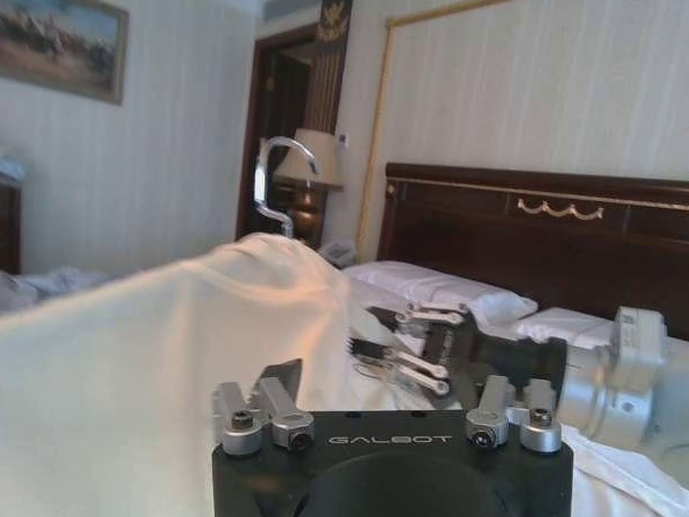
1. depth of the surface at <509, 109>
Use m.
2.027
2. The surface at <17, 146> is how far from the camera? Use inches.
110.2
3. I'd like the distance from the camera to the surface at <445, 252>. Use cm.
221.2
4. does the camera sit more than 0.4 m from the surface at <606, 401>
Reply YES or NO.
NO
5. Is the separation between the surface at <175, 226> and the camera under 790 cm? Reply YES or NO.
YES
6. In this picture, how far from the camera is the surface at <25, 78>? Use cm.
275.8
